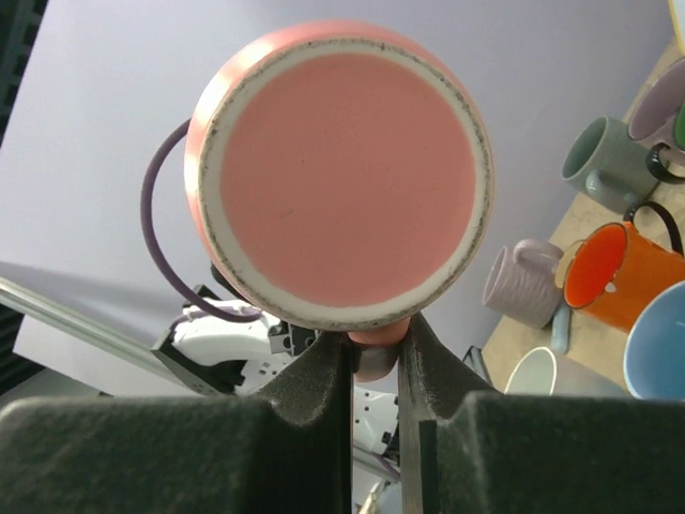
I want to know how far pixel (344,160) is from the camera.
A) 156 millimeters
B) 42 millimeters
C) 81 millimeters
C
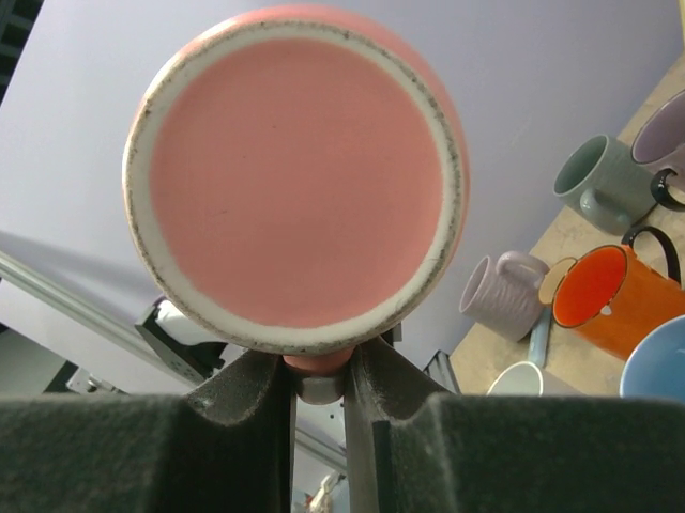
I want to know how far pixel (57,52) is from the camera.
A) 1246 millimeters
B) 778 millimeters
B
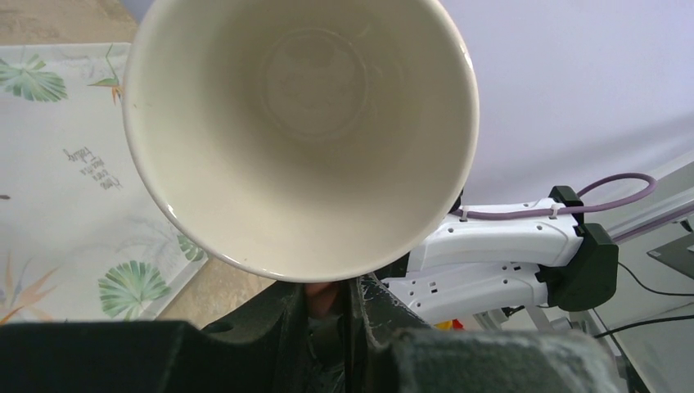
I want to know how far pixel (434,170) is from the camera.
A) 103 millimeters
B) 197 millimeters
A
